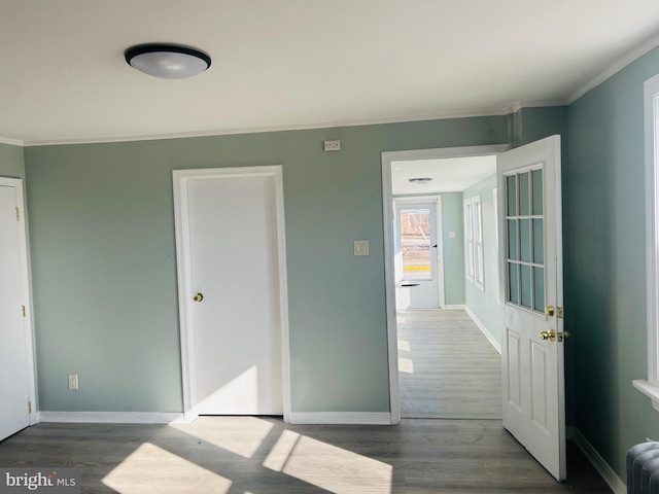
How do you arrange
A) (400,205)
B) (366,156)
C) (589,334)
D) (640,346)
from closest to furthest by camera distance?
1. (640,346)
2. (589,334)
3. (366,156)
4. (400,205)

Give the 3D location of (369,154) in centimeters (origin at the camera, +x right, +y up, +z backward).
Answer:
(29, 68, -334)

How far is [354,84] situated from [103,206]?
2.29 meters

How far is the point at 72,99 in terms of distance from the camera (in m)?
2.57

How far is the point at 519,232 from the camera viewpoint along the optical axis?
2928mm

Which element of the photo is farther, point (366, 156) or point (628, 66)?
point (366, 156)

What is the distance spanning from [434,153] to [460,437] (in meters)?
2.01

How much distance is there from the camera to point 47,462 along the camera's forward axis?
301 centimetres

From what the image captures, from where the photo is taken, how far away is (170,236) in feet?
11.6

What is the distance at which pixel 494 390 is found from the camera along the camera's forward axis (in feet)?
13.3

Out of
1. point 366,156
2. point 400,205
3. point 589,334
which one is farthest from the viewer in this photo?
point 400,205

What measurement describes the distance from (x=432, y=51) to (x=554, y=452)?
227 cm

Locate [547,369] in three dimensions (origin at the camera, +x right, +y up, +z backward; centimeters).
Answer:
(125, -71, -262)

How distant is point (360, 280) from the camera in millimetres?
3395

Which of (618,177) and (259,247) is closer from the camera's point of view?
(618,177)

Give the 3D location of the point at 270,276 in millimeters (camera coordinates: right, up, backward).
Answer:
(-464, -230, -3570)

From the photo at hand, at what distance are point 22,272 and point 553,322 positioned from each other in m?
3.83

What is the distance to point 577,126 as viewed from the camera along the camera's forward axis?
289 centimetres

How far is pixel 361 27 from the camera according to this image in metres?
1.78

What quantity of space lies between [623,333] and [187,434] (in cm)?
293

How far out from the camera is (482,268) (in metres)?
6.90

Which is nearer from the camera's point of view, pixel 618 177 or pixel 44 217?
pixel 618 177

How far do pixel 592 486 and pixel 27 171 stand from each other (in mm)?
4480
